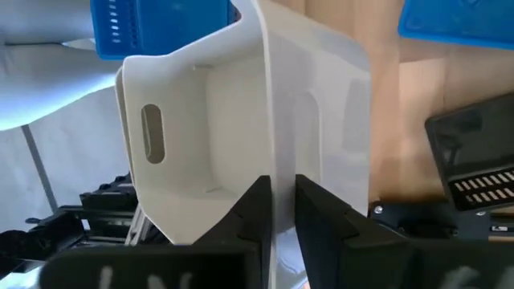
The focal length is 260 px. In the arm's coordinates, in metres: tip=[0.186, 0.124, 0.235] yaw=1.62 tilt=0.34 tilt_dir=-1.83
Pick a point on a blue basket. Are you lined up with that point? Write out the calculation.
Blue basket: at (172, 26)
Going straight down, the gripper lands at: (282, 189)
Offset right in the image ≈ -0.207 m
Offset up in the image ≈ 0.111 m
Image right, in the arm's axes = (cos(yaw), sin(yaw)) = (cos(1.62), sin(1.62)) = (-0.049, 0.999)
Image up, in the arm's axes = (-sin(yaw), cos(yaw)) = (-0.999, -0.049)
Move = offset right × image right + offset up × image up = -0.207 × (-0.049, 0.999) + 0.111 × (-0.999, -0.049) = (-0.101, -0.212) m
Goal = tip + move = (0.186, 0.124) + (-0.101, -0.212) = (0.085, -0.088) m
Distance to move = √((-0.101)² + (-0.212)²) = 0.235 m
Lined up (within 0.02 m)? 0.235 ≥ 0.02, so no
